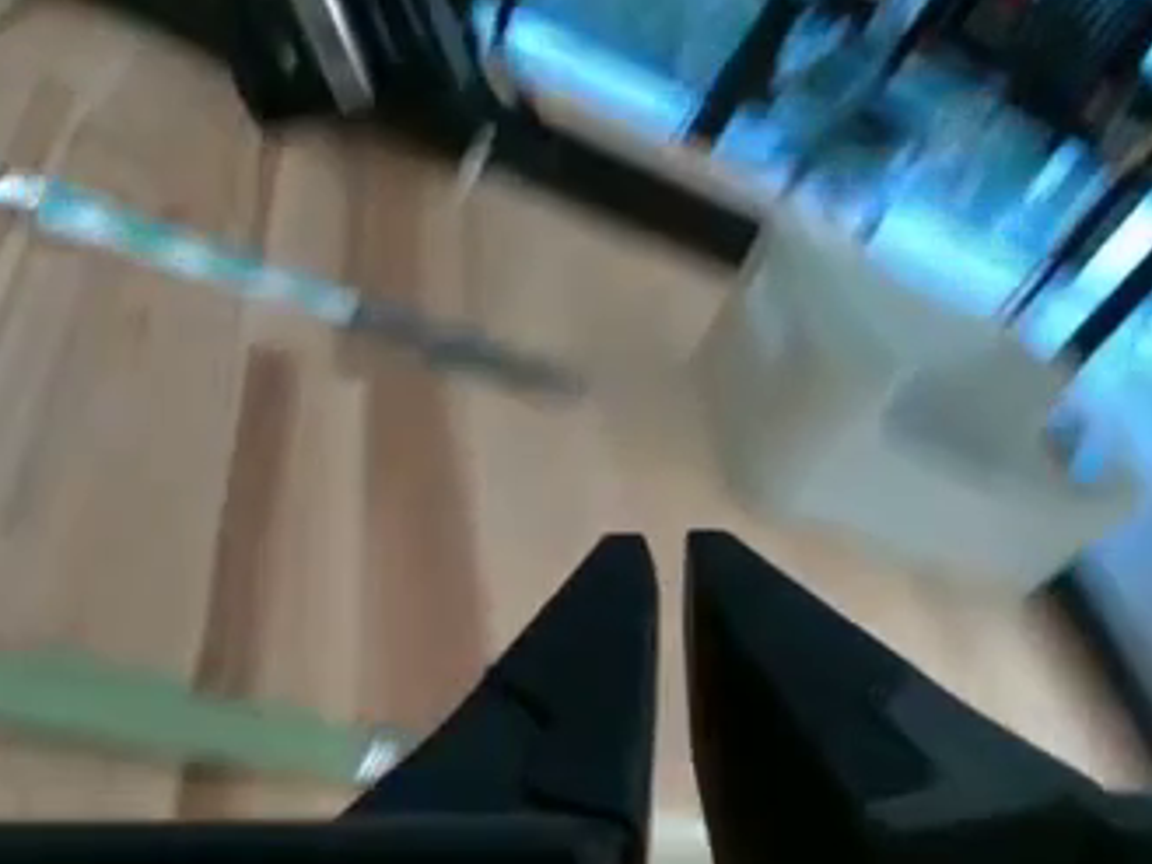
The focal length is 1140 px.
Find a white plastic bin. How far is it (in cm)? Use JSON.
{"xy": [866, 397], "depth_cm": 45.4}
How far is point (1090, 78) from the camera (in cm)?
234.7
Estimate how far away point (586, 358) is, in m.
0.521
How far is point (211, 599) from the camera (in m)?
0.314
